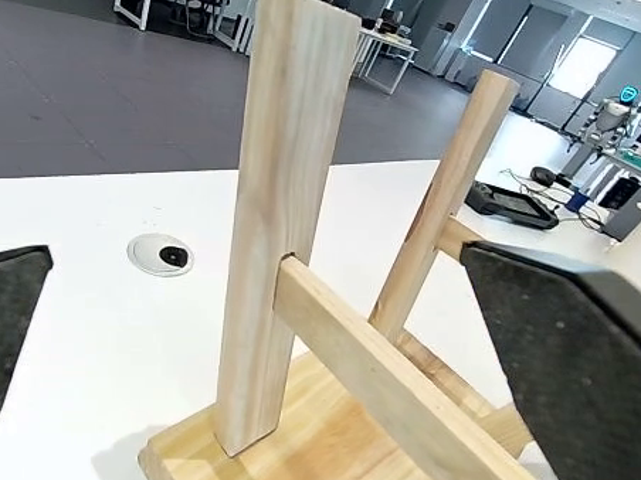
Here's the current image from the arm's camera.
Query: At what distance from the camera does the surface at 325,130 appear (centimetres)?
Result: around 15.1 centimetres
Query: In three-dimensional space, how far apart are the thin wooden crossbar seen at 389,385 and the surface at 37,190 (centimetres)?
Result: around 36.6 centimetres
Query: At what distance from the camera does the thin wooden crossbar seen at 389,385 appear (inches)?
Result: around 5.9 inches
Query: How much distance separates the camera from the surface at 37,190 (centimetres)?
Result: around 36.8 centimetres
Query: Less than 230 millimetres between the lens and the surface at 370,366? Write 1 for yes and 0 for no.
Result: 1
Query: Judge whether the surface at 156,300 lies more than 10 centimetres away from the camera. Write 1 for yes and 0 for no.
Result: 1
